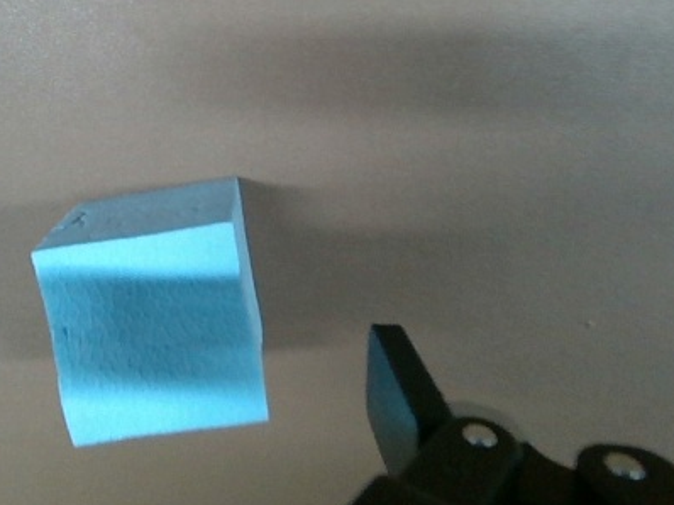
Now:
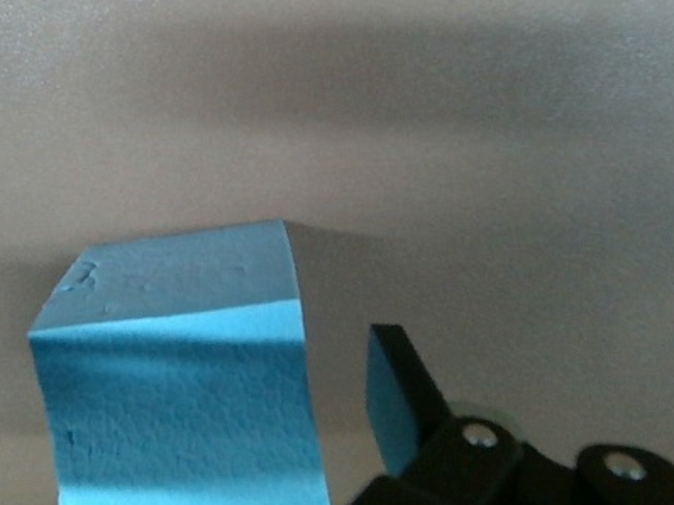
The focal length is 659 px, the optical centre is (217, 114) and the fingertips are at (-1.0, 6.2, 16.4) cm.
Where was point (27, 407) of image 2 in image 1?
[29, 321]
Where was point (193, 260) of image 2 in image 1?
[162, 205]
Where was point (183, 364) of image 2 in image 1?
[149, 274]
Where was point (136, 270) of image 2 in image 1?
[116, 214]
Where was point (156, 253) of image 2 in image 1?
[134, 202]
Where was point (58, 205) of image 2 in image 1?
[55, 169]
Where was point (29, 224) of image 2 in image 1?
[32, 184]
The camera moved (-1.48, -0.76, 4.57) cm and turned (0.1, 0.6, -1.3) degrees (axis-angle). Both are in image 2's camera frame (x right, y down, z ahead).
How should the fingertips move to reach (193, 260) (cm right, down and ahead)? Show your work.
Match in image 1: (162, 205)
Lens distortion: small
Without the rotation = (162, 205) rotated by (-0.1, -0.6, 1.3) degrees = (153, 205)
Parallax in y = 205 - 260 = -55 px
Pixels from centre = 205 - 114 = 91 px
Depth = (focal length × move down - pixels from centre × move ahead) / parallax = (659 × (-0.76) - 91 × 4.57) / (-55) = (-500.84 - 415.87) / (-55) = -916.71 / (-55) = 16.7 cm
Right of the camera = (x - centre x) × depth / focal length = (193 - 217) × 16.7 / 659 = -0.6 cm
Down from the camera = (y - centre y) × depth / focal length = (260 - 114) × 16.7 / 659 = 3.7 cm
From the fingertips = (right, down, depth) - fingertips = (-0.6, 3.7, 16.7) - (-1.0, 6.2, 16.4) = (0.4, -2.5, 0.3) cm
Between the fingers? no
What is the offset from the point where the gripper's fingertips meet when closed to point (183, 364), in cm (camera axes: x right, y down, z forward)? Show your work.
Match in image 1: (149, 274)
Lens distortion: small
Without the rotation = (149, 274) rotated by (-0.1, -0.6, 1.3) degrees = (138, 274)
Parallax in y = 274 - 364 = -90 px
Pixels from centre = 274 - 114 = 160 px
Depth = (focal length × move down - pixels from centre × move ahead) / parallax = (659 × (-0.76) - 160 × 4.57) / (-90) = (-500.84 - 731.2) / (-90) = -1232.04 / (-90) = 13.7 cm
Right of the camera = (x - centre x) × depth / focal length = (183 - 217) × 13.7 / 659 = -0.7 cm
Down from the camera = (y - centre y) × depth / focal length = (364 - 114) × 13.7 / 659 = 5.2 cm
From the fingertips = (right, down, depth) - fingertips = (-0.7, 5.2, 13.7) - (-1.0, 6.2, 16.4) = (0.3, -1.0, -2.7) cm
Between the fingers? maybe
